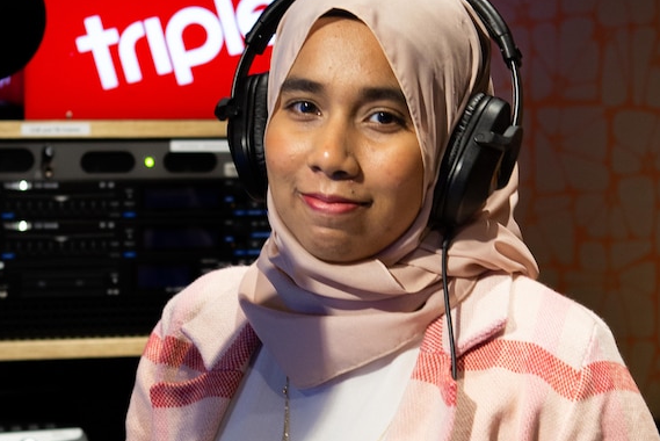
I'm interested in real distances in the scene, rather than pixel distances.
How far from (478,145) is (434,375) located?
0.24 m

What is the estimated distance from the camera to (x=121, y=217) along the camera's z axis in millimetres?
1979

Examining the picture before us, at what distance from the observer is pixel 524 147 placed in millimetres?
2566

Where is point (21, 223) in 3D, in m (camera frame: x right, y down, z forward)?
(-0.50, 0.00, 1.94)

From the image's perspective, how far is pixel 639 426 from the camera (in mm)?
1163

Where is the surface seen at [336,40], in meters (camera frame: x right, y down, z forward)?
(0.01, -0.19, 1.23)

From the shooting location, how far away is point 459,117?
1.26m

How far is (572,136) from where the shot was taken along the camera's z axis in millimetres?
2553

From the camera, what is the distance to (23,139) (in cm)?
193

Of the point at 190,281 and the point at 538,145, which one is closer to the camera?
the point at 190,281

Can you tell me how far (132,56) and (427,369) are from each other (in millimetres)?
930

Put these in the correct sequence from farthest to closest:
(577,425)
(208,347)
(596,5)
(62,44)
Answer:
(596,5) > (62,44) > (208,347) > (577,425)

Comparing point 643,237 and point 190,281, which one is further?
point 643,237

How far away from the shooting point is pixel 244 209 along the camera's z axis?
2.03 meters

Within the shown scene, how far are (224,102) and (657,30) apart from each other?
1.40m

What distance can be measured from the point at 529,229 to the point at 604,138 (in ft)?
0.82

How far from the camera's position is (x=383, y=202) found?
1208mm

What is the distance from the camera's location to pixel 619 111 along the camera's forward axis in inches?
99.4

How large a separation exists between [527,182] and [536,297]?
4.48ft

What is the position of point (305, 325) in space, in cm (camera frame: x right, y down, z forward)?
(-3, 11, 127)

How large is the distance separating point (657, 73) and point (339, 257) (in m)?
1.48

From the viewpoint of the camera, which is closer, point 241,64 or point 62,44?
point 241,64

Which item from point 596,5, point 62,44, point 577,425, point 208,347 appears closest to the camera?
point 577,425
